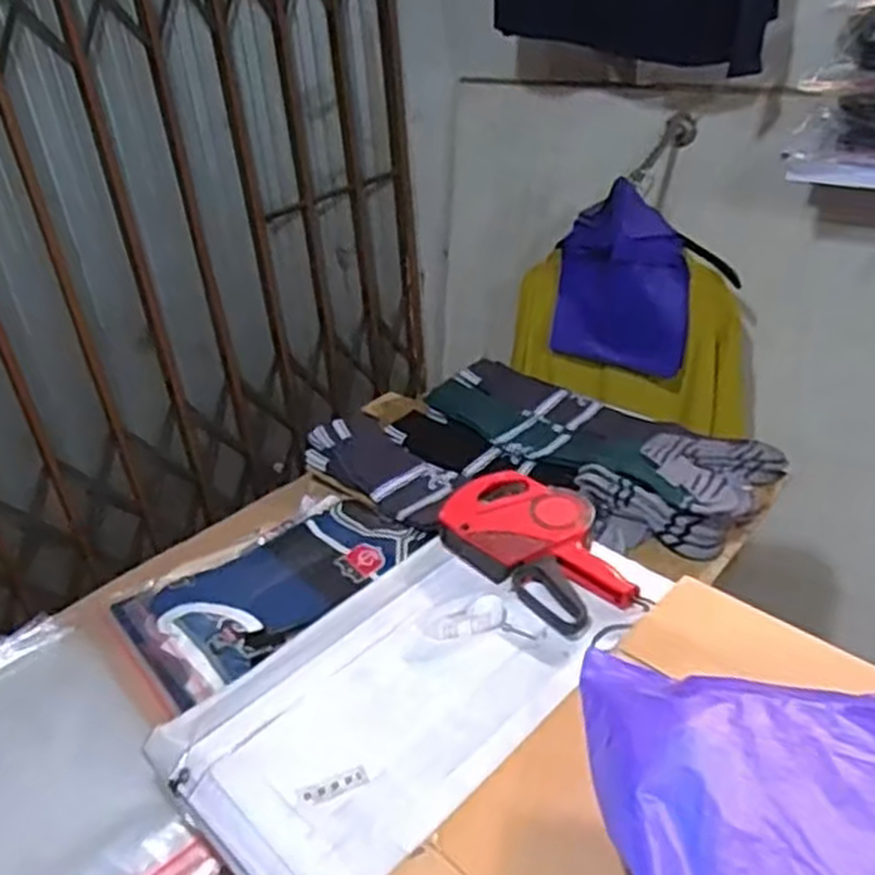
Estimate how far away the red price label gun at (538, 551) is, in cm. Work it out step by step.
Endpoints: (465, 483), (628, 608)
Physical size ≈ 22.0 cm
Size in the image = sqrt((628 - 465)^2 + (608 - 483)^2) = 205 px
Focal length ≈ 840 px
Distance = focal length * physical size / size in the image = 840 * 22.0 / 205 = 90.1 cm
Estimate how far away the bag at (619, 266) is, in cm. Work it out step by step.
Endpoints: (620, 177), (620, 368)
Physical size ≈ 35.4 cm
Size in the image = 368 - 177 = 191 px
Distance = focal length * physical size / size in the image = 840 * 35.4 / 191 = 155.7 cm
